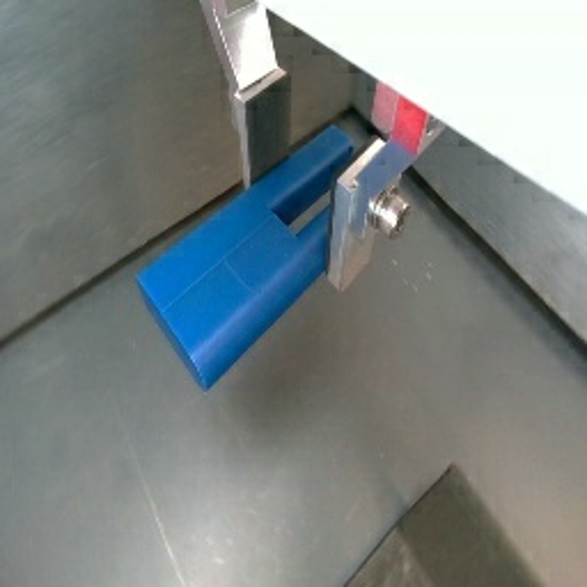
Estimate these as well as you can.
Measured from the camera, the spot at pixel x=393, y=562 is 177 mm away.
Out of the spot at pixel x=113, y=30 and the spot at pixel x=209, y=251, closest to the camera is the spot at pixel x=209, y=251.
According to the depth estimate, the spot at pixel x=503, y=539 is 155 mm from the camera.
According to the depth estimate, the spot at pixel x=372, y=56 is 74 mm from the camera.
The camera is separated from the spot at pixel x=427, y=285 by 250 mm.
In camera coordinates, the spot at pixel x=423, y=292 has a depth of 247 mm.
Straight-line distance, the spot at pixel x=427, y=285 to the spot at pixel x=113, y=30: 245 mm.
